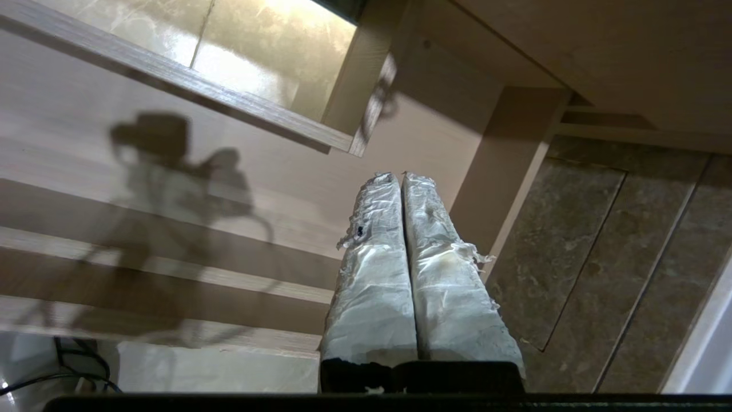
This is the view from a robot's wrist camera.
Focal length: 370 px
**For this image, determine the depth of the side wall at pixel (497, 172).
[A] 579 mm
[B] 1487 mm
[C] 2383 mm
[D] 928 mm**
A

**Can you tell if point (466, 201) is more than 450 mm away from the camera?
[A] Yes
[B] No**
A

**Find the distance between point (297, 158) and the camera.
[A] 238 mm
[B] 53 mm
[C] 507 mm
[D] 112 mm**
C

